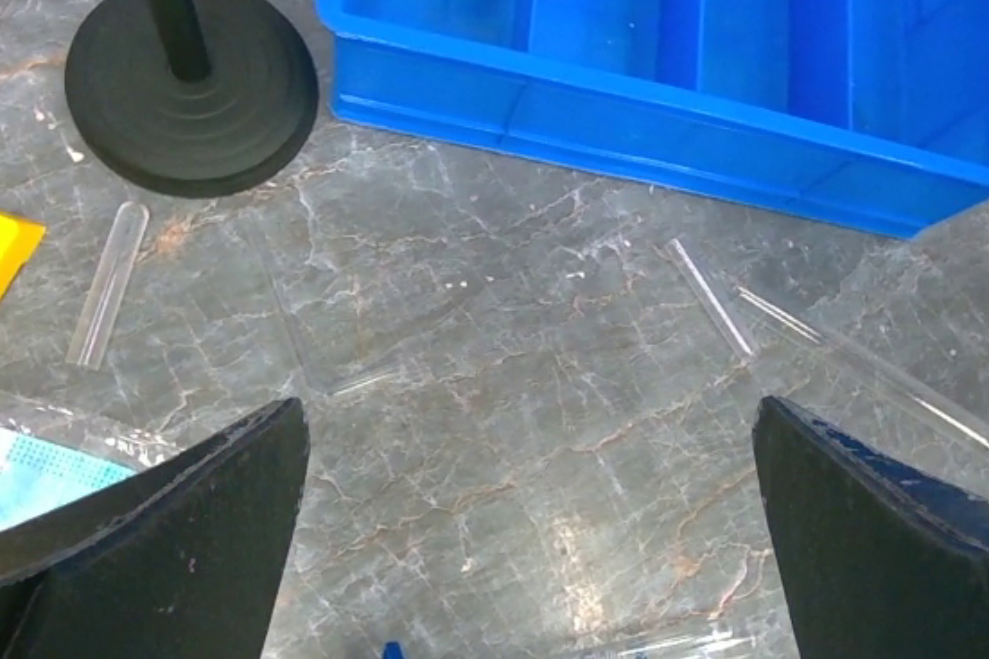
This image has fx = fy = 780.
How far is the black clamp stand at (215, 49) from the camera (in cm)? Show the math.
Physical span ≈ 10.3 cm
Opposite edges: (81, 26), (313, 66)
Span in the image = √((313 - 81)² + (66 - 26)²) = 235 px
Distance = focal length × physical span / span in the image = 780 × 10.3 / 235 = 34.2 cm
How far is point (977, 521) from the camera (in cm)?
8.8
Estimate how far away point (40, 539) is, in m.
0.084
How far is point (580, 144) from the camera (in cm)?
39.0
